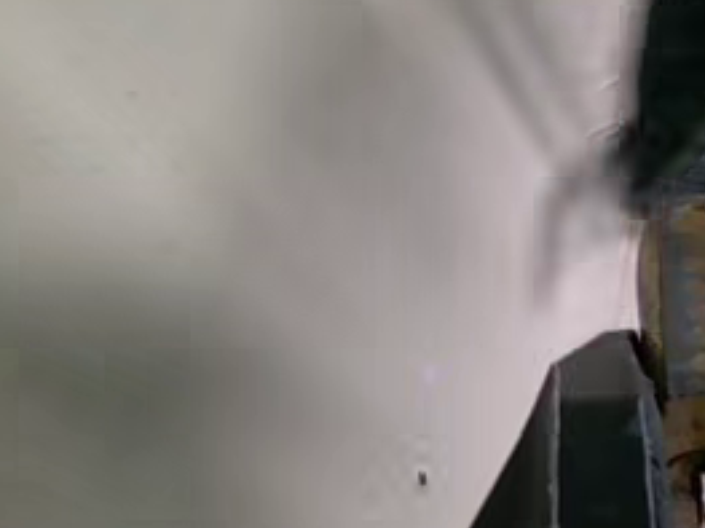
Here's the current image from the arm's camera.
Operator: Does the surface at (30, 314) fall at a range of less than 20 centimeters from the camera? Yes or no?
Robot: yes
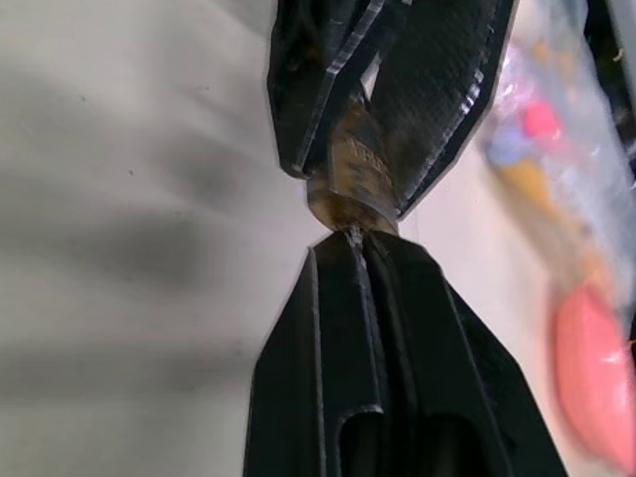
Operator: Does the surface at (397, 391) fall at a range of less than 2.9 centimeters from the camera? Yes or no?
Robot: no
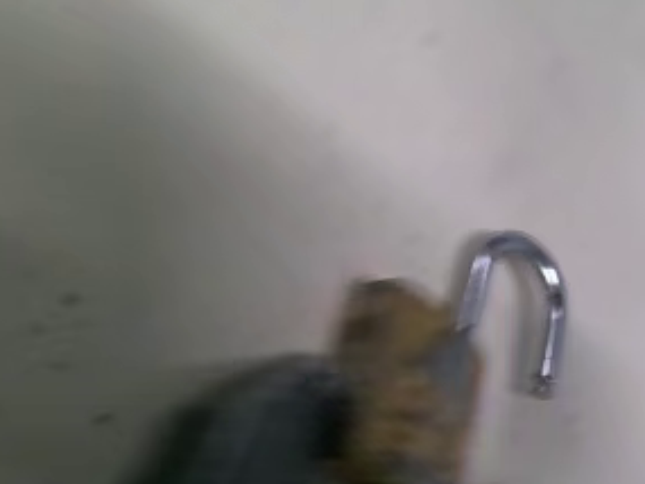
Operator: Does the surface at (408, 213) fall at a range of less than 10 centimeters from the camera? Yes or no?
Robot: no
